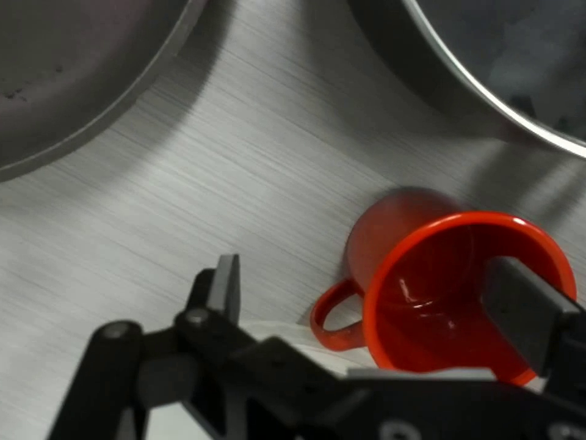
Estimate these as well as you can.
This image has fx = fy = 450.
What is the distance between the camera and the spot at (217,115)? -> 25.0 centimeters
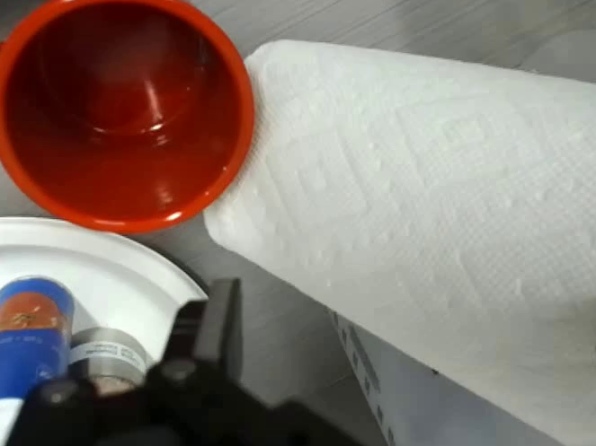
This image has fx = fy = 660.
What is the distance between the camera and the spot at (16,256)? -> 33.4 centimeters
